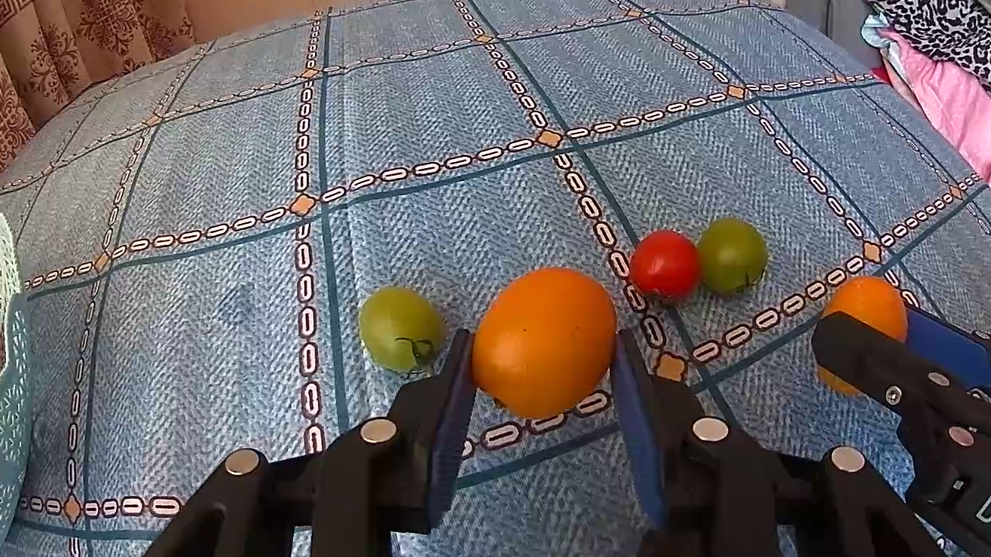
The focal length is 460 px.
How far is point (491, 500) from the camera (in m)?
0.122
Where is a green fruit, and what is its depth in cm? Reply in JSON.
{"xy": [401, 324], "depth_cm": 13.6}
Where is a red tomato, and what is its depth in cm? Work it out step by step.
Location: (665, 266)
Edges: (632, 255), (700, 273)
Size in the image = sqrt((700 - 632)**2 + (273 - 255)**2) = 70 px
Physical size ~ 2.6 cm
Depth = focal length * physical size / size in the image = 460 * 2.6 / 70 = 17.1 cm
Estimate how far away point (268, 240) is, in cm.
18.1
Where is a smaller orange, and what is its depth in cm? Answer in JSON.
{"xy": [866, 297], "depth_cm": 12.4}
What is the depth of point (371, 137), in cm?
22.4
